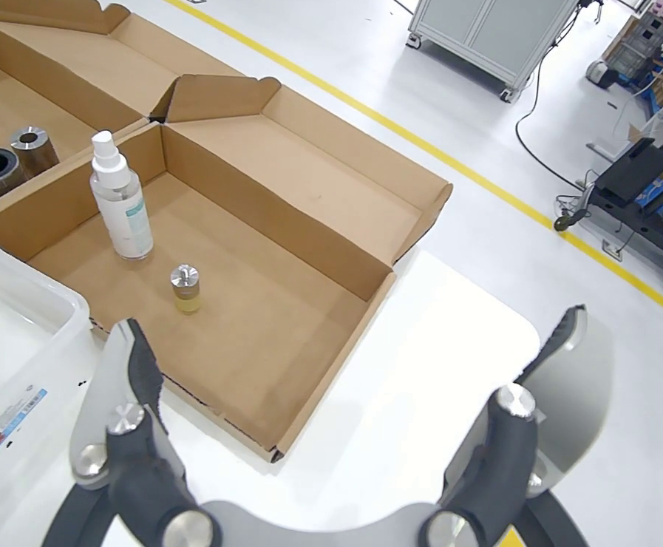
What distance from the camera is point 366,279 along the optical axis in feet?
1.319

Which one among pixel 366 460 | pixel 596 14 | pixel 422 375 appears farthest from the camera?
pixel 596 14

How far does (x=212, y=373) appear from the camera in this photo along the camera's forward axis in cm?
32.9

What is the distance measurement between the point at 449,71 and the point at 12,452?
2755 mm

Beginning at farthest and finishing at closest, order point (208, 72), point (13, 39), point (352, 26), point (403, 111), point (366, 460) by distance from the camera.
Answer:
point (352, 26) → point (403, 111) → point (208, 72) → point (13, 39) → point (366, 460)

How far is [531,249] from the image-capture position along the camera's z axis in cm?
149.4

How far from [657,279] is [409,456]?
2002 mm

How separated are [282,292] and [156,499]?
337mm

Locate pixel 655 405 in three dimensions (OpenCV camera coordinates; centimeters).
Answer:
(118.0, 47.6, 116.5)

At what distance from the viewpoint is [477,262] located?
1.361 m

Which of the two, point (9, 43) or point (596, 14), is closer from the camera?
point (9, 43)

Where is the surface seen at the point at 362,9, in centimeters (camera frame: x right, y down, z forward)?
(21.5, -190.6, 257.3)

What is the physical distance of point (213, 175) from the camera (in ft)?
1.385

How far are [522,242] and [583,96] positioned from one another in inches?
87.76

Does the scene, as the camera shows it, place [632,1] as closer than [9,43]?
No

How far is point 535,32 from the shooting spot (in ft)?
6.478

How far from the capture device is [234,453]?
11.54 inches

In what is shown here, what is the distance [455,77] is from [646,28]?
231.9 centimetres

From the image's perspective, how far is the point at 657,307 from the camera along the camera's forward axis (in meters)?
1.492

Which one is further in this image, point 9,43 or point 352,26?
point 352,26

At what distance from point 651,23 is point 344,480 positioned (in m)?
4.562

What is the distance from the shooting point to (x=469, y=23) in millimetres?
2107

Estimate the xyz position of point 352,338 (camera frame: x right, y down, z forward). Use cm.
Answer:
(1.7, 5.7, 31.0)
